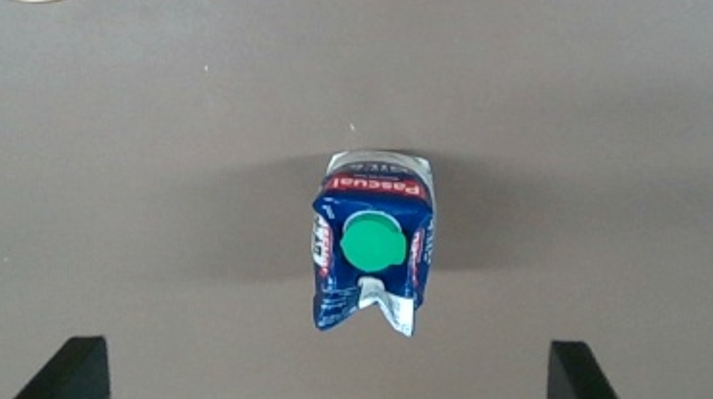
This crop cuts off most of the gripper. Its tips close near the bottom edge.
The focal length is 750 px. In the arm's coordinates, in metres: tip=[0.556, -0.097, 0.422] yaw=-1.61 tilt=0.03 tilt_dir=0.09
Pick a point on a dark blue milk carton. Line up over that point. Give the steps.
Dark blue milk carton: at (375, 210)
Spot straight below the gripper: (359, 187)
Gap right in the picture ≈ 0.009 m
Gap up in the picture ≈ -0.011 m
Picture right, in the arm's axes = (cos(yaw), sin(yaw)) = (cos(-1.61), sin(-1.61)) = (-0.039, -0.999)
Picture up, in the arm's axes = (-sin(yaw), cos(yaw)) = (0.999, -0.039)
Move = gap right · picture right + gap up · picture up = 0.009 · (-0.039, -0.999) + (-0.011) · (0.999, -0.039) = (-0.011, -0.009) m
New position = tip + move = (0.556, -0.097) + (-0.011, -0.009) = (0.545, -0.106) m
Distance to move = √((-0.011)² + (-0.009)²) = 0.014 m
Lined up before the move (within 0.02 m)? 0.014 < 0.02, so yes
